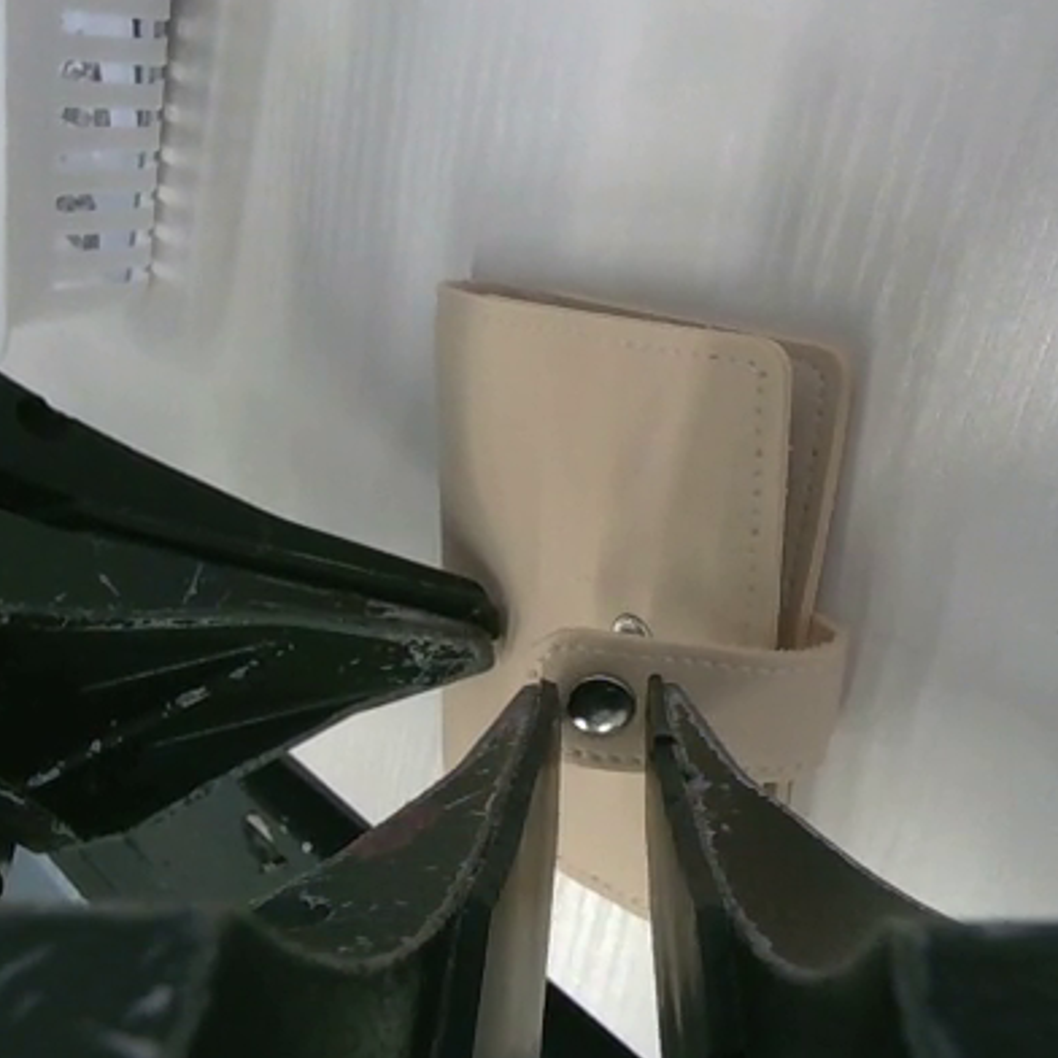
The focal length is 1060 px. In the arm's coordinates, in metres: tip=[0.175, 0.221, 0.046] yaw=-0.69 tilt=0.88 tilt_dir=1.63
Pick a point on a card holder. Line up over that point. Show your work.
Card holder: pixel (638, 460)
Spot straight below the gripper: (608, 702)
Error right in the image ≈ -0.011 m, after correcting for the viewing angle (in raw pixels, the point is right of the landing spot)
Error up in the image ≈ 0.031 m
Image right, in the arm's axes = (cos(yaw), sin(yaw)) = (cos(-0.69), sin(-0.69)) = (0.771, -0.637)
Image up, in the arm's axes = (-sin(yaw), cos(yaw)) = (0.637, 0.771)
Move = error right * image right + error up * image up = -0.011 * (0.771, -0.637) + 0.031 * (0.637, 0.771) = (0.011, 0.031) m
New position = tip + move = (0.175, 0.221) + (0.011, 0.031) = (0.186, 0.252) m
Length of the move = sqrt(0.011^2 + 0.031^2) = 0.033 m
Lined up before the move (within 0.02 m)? 0.033 >= 0.02, so no
